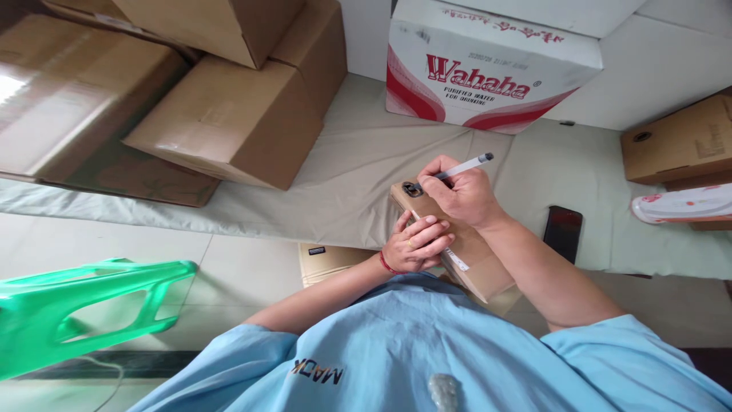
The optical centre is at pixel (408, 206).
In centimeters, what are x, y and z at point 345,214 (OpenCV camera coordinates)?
(-12.2, 2.0, 35.1)

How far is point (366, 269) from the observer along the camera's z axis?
0.999 feet

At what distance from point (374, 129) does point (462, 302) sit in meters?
0.489

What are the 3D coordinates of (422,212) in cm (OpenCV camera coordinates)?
(2.0, 1.2, 25.3)

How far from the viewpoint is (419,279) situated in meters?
0.406

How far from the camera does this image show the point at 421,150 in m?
0.404

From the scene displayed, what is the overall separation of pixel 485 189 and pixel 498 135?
14.17 inches

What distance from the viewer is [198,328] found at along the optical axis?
2.396ft

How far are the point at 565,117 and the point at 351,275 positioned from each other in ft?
2.386

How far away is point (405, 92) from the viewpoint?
0.362 metres

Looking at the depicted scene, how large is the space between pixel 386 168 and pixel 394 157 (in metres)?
0.039

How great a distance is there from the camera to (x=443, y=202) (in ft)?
0.645

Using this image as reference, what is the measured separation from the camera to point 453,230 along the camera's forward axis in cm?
25.6

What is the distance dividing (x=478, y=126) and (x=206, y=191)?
578mm

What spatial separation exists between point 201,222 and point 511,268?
0.507m

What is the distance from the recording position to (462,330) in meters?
0.241

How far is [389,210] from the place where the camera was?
36.4 cm

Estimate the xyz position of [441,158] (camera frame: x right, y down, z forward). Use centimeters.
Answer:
(3.7, -7.0, 20.2)
